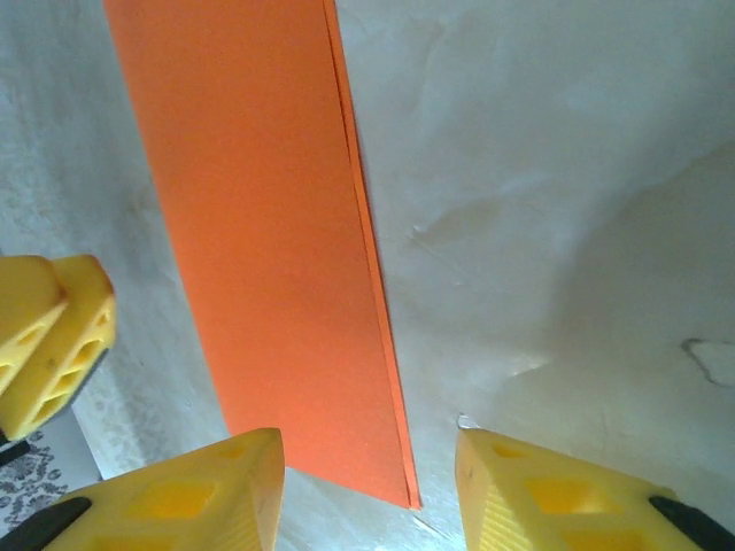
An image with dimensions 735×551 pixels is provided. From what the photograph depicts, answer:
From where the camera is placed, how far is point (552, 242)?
0.074 m

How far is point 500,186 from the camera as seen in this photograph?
0.253ft

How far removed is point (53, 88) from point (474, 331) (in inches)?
9.37

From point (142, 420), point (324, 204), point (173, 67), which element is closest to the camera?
point (324, 204)

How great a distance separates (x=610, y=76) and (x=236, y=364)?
0.507 ft

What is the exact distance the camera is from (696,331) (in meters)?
0.064

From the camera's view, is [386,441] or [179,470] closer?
[179,470]

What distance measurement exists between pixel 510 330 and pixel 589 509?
3.1cm

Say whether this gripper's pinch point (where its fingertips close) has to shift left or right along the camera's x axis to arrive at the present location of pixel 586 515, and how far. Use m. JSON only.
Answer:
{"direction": "right", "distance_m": 0.028}

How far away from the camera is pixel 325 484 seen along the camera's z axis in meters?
0.158

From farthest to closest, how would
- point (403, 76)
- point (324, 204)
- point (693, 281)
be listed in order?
point (324, 204) → point (403, 76) → point (693, 281)

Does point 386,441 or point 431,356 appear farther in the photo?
point 386,441

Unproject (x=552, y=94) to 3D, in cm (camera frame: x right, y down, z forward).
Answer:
(2.7, -2.8, 6.6)

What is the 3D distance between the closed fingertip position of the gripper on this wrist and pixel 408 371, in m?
0.023

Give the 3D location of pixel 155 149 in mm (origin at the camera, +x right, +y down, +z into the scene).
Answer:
(-77, -47, 162)

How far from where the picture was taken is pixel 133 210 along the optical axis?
197 mm

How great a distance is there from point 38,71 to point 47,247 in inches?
6.73

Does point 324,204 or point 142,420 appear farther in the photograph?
point 142,420

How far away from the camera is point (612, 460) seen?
8.0 cm

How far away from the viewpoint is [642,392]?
0.072 meters

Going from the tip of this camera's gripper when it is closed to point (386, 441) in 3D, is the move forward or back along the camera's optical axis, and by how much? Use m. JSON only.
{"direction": "forward", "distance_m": 0.031}

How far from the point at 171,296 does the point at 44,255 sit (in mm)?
251

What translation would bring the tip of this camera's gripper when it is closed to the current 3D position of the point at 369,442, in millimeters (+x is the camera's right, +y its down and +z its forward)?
(0, 11, 37)

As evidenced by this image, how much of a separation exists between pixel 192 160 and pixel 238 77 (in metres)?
0.040

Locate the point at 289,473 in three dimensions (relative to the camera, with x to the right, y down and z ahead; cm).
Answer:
(-3.0, 7.6, 17.7)

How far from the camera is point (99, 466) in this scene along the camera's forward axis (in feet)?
1.913

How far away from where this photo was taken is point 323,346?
0.130 metres
